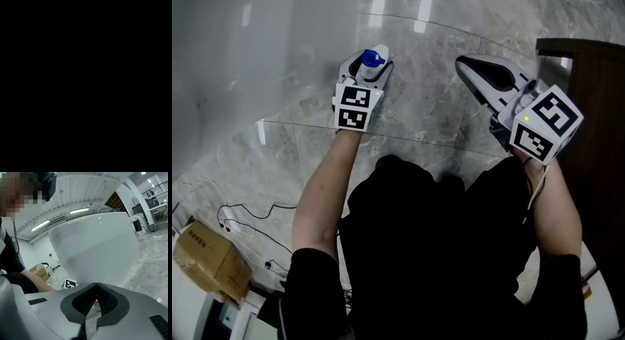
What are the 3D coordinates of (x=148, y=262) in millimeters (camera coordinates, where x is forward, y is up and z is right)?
(334, -73, 633)

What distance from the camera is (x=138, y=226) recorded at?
4.330 feet

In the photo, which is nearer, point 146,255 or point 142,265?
point 142,265

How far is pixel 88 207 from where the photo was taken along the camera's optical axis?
2.926 metres

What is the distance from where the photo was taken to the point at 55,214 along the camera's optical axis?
284.1 centimetres

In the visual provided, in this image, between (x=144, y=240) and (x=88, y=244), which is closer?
(x=88, y=244)

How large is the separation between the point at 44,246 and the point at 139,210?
248.51 inches

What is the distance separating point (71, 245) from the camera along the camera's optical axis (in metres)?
0.338

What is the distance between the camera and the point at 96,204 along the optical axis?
311.8 centimetres

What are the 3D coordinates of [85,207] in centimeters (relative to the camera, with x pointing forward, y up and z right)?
(322.0, 333.8, -4.3)

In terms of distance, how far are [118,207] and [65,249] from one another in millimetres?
5154

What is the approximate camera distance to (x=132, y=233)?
16.86 inches

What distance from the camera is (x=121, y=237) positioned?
40.1cm

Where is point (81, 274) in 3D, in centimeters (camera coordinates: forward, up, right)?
(35.9, -11.6, -2.0)

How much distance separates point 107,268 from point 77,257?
0.235 meters

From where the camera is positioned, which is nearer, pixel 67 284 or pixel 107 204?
pixel 67 284

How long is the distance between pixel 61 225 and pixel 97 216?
25.7 cm

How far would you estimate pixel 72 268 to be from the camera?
0.354m

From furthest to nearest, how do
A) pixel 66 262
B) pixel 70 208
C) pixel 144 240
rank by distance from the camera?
pixel 70 208 > pixel 144 240 > pixel 66 262

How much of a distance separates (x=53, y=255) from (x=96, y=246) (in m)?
4.637

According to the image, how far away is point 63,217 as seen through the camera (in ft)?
10.882

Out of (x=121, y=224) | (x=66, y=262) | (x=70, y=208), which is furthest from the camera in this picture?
(x=70, y=208)

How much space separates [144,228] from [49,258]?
19.289 ft
